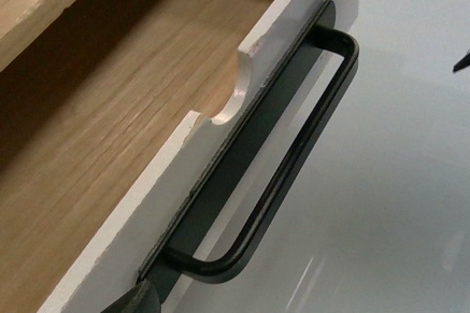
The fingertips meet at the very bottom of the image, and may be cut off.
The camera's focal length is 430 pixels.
**Question:** What's the distance between the gripper's fingertips and the handle located at (217, 271)?
**Answer:** 0.089 m

